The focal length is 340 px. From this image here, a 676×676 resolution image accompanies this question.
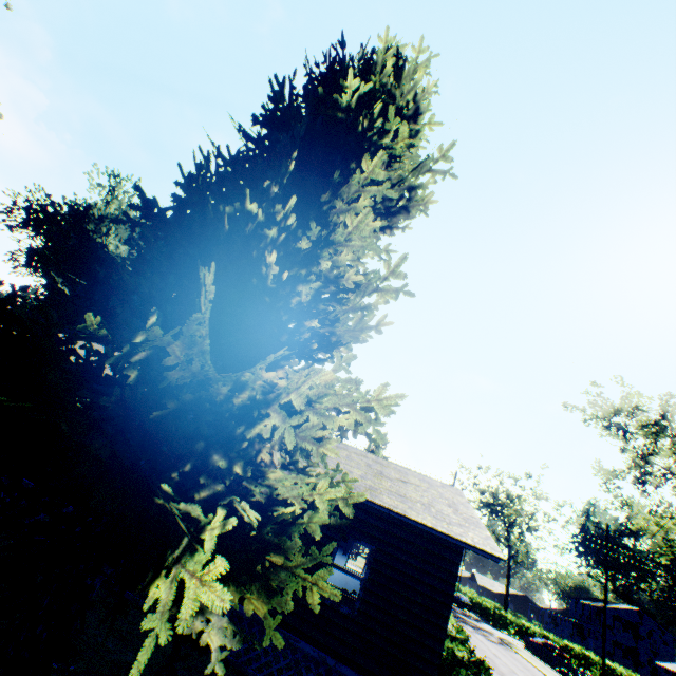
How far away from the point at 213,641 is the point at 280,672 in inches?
210

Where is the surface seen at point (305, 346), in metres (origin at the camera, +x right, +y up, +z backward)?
(-0.74, -0.21, -7.81)

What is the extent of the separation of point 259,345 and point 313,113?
680 cm

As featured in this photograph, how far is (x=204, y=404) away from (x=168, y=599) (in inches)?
93.9

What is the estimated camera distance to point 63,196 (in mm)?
28734

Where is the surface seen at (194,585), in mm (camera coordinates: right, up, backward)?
(-1621, -2805, -3828)

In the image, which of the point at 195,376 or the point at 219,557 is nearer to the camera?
the point at 219,557

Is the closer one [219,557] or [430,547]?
[219,557]

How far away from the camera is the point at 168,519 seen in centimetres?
497

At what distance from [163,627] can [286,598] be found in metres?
1.81

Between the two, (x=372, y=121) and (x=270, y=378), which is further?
(x=372, y=121)

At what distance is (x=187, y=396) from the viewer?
5.03 m

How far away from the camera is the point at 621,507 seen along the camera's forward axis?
22500 mm

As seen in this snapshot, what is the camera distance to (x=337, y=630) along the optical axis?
8.17 m

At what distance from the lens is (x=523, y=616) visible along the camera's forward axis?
77375mm

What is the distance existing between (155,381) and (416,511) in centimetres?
704

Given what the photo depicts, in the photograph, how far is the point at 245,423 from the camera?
5340mm

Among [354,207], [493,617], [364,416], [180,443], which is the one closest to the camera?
[180,443]

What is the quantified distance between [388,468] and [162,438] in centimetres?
936

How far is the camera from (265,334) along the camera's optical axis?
7316 mm

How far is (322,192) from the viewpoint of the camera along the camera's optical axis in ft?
31.8

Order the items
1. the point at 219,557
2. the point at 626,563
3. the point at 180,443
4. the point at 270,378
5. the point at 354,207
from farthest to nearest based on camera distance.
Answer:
the point at 626,563 → the point at 354,207 → the point at 270,378 → the point at 180,443 → the point at 219,557

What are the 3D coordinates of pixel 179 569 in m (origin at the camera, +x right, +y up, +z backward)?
(-1.94, -2.83, -4.12)
